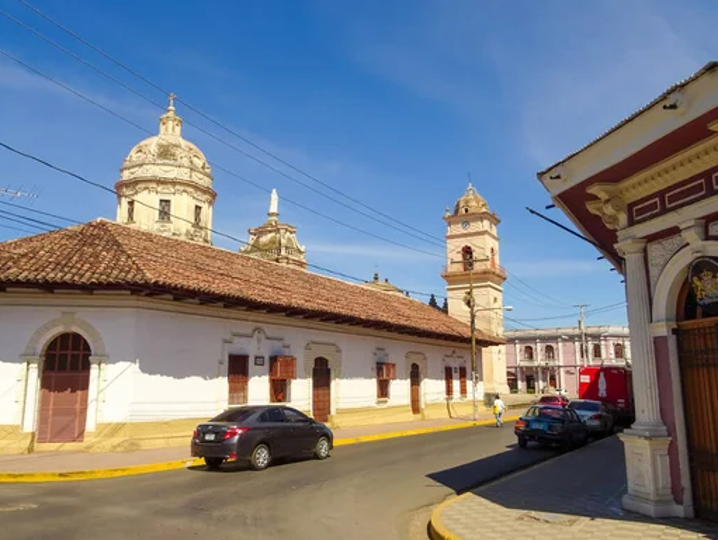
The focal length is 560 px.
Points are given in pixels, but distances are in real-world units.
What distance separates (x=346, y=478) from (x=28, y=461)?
24.9ft

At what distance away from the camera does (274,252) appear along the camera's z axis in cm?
4791

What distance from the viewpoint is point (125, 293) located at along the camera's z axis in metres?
15.6

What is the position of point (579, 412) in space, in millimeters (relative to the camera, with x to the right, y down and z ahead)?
(8549, 5541, 21986)

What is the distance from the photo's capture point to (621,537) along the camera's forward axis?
690 cm

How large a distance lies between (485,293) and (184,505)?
37.4 metres

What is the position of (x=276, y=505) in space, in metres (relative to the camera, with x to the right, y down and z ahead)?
(-1.35, 3.83, 9.11)

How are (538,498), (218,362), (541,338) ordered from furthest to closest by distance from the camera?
(541,338), (218,362), (538,498)

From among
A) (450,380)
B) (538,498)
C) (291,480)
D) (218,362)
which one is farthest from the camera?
(450,380)

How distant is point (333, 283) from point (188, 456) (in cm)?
1535

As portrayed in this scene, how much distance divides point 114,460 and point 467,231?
3616cm

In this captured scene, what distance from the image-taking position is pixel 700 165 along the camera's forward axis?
7.51 meters

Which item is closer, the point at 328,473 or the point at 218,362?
the point at 328,473

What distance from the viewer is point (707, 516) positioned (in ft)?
25.3

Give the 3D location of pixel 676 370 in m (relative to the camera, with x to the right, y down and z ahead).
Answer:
(4.57, 1.45, 8.19)

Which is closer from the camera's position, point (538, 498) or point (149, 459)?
point (538, 498)

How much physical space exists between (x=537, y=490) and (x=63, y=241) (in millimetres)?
15244

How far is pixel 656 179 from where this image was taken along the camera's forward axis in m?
8.19

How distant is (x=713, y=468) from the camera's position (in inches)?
302

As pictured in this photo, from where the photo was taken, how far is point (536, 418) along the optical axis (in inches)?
697

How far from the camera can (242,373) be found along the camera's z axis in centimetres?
1879

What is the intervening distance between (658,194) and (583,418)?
1522cm
